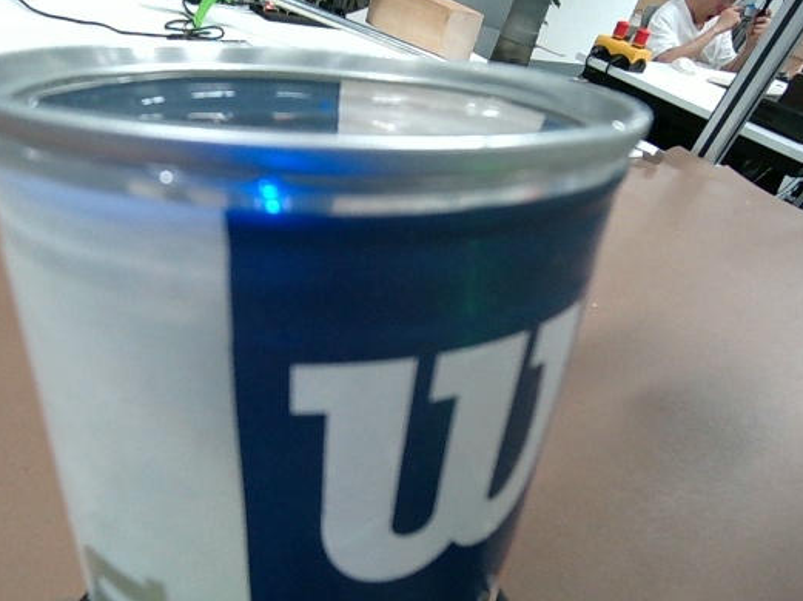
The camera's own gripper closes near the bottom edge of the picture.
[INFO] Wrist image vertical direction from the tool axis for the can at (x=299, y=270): up
